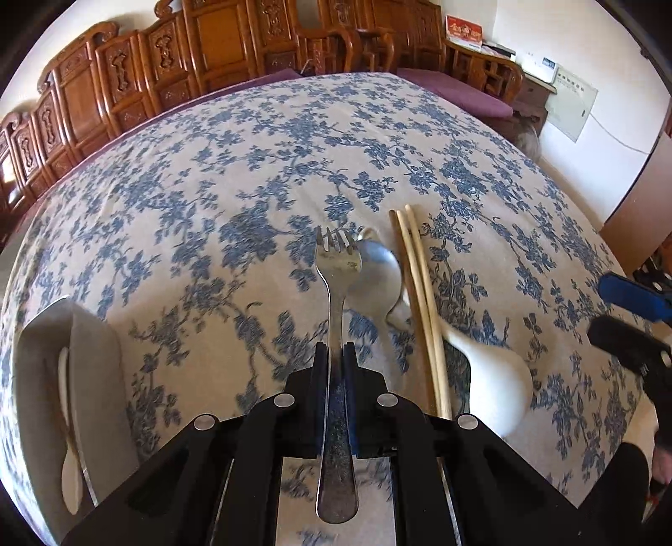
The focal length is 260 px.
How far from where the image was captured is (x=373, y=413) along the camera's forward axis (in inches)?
2.97

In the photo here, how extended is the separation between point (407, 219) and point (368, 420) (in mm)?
171

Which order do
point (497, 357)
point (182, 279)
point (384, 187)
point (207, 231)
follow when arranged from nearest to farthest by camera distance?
point (497, 357) → point (182, 279) → point (207, 231) → point (384, 187)

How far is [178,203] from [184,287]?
0.110m

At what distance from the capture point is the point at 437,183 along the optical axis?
0.232 m

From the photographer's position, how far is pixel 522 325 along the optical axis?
0.156 m

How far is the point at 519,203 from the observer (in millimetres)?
226

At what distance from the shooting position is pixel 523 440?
114mm

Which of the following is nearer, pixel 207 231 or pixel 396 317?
pixel 396 317

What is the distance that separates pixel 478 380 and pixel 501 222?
0.539 ft

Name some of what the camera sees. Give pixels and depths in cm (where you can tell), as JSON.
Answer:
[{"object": "metal fork", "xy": [337, 269], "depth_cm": 15.2}, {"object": "metal tray", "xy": [92, 378]}, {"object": "metal spoon", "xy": [378, 269], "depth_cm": 16.6}, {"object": "white spoon", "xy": [495, 374], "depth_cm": 12.0}]

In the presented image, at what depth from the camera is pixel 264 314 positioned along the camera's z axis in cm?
16.3

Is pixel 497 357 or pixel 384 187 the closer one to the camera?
pixel 497 357

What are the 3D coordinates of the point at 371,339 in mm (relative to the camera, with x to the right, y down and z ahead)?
(22, 33, 155)

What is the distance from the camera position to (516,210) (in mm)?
219

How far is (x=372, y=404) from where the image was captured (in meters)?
0.079

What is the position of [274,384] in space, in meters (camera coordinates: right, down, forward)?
(-0.036, 0.058, 0.141)

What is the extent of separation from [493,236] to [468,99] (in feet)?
2.832
